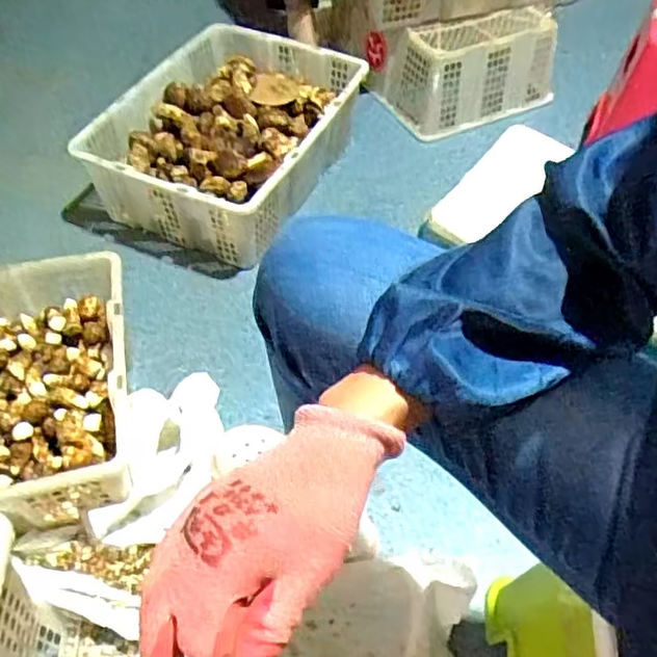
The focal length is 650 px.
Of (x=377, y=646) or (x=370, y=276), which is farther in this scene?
(x=377, y=646)

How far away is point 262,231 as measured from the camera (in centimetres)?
107.2

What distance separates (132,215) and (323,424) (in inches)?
34.56

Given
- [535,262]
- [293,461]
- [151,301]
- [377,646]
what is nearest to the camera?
[293,461]

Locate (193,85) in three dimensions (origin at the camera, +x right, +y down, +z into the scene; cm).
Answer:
(-25.1, -45.3, 120.7)

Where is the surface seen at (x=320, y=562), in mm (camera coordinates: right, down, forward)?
(-4, 107, 297)

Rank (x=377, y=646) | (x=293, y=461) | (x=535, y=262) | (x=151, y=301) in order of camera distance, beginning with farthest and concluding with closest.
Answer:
(x=151, y=301)
(x=377, y=646)
(x=535, y=262)
(x=293, y=461)

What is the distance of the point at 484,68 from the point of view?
126.3 cm

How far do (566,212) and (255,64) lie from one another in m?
1.056

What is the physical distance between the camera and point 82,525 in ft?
2.524

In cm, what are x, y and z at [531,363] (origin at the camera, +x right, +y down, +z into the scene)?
(11.0, 1.9, 35.0)

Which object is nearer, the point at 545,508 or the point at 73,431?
the point at 545,508

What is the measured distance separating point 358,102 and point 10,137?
2.192 ft

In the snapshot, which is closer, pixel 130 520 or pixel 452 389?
pixel 452 389

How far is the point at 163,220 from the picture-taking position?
1.069m

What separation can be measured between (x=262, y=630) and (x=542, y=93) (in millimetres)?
1322

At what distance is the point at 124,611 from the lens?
2.385ft

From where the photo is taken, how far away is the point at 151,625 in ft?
0.972

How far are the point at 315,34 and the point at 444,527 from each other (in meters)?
1.104

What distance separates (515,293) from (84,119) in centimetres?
118.3

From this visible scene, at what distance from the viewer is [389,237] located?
0.432 meters

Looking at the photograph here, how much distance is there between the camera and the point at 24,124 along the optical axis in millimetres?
1231

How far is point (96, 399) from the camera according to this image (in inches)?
32.41
